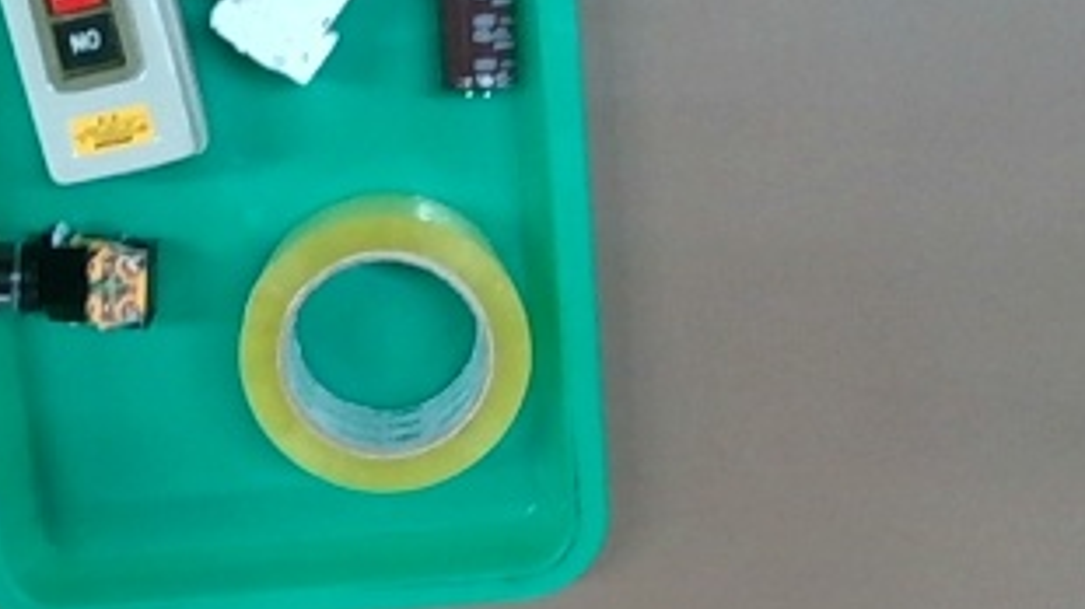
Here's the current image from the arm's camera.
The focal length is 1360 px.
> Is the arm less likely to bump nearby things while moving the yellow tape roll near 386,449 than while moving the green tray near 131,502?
yes
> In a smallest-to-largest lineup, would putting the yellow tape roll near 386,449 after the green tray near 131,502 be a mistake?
yes
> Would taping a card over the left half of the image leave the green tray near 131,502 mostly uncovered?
no
